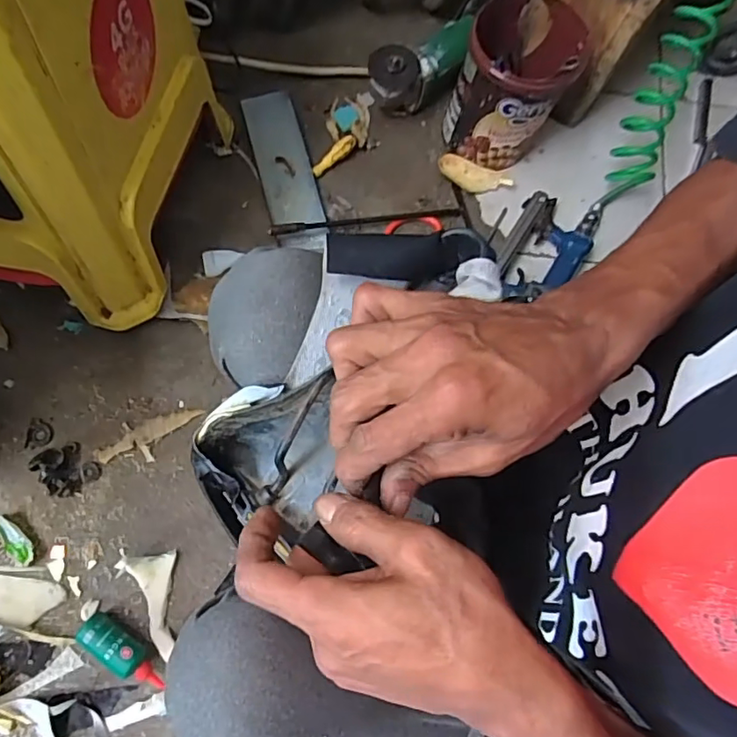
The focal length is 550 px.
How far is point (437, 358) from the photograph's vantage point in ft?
0.855

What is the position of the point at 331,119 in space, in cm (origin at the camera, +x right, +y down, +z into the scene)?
(-6.5, -35.7, 86.9)

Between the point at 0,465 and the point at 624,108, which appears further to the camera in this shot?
the point at 624,108

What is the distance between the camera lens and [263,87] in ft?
2.836

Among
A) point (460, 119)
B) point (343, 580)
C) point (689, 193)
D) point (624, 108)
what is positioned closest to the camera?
point (343, 580)

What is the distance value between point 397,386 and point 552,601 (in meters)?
0.204

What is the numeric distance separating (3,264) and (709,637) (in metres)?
0.678

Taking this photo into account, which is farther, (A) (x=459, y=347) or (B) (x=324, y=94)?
(B) (x=324, y=94)

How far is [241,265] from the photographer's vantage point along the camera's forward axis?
36.3 cm

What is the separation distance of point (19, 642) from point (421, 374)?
0.604 metres

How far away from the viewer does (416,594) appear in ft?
0.734

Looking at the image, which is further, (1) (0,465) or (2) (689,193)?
(1) (0,465)

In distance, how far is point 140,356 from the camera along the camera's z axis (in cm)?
69.7

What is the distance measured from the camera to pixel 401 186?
2.828ft

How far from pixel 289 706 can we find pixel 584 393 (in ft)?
0.710

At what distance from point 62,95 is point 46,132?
0.033 metres

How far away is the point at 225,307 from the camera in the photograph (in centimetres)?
35.1

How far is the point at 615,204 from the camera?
2.967 feet

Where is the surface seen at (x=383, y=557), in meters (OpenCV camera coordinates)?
(0.005, 0.087, 0.243)

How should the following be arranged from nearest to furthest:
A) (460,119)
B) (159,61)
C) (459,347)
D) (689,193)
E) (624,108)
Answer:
(459,347) → (689,193) → (159,61) → (460,119) → (624,108)

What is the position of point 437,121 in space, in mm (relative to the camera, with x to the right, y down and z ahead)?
(90, -359, 910)

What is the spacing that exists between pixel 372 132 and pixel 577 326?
0.687 metres

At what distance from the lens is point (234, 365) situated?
0.343 meters
